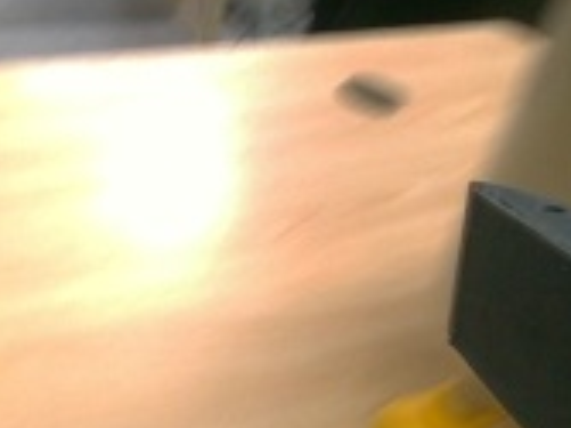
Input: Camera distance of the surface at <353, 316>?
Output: From where the picture was taken, the surface at <353, 316> is about 388 mm away.
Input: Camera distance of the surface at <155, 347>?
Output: From where the picture was taken, the surface at <155, 347> is about 330 mm away.
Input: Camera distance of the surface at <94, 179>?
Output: From where the picture was taken, the surface at <94, 179> is about 408 mm away.
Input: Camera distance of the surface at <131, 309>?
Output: From where the picture was taken, the surface at <131, 309> is about 343 mm away.
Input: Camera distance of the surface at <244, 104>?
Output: From where the picture was taken, the surface at <244, 104> is about 521 mm away.
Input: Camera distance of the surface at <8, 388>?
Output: From where the picture was taken, the surface at <8, 388> is about 288 mm away.
